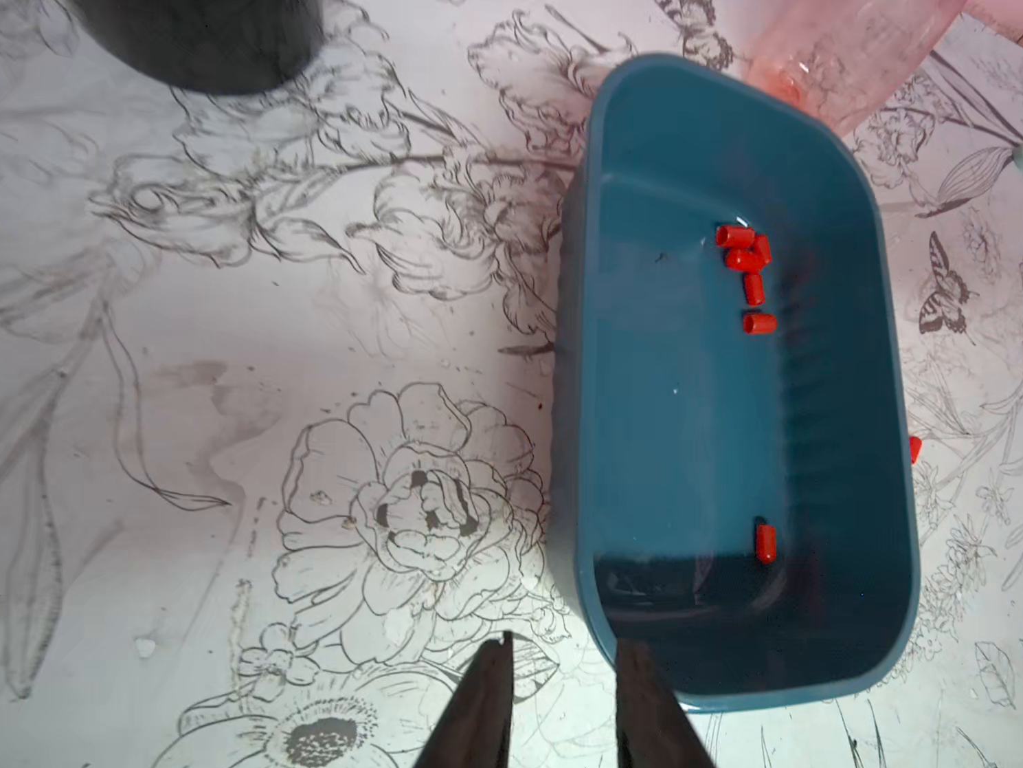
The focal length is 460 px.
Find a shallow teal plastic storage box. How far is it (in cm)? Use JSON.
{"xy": [715, 428], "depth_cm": 25.1}
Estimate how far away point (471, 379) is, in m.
0.21
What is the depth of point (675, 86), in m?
0.20
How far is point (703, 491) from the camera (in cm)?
24.1
